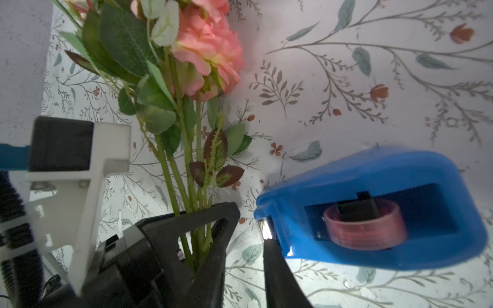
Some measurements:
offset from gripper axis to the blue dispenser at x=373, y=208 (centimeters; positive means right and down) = [6.6, -2.4]
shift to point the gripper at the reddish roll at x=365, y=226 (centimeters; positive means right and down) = [6.0, -1.7]
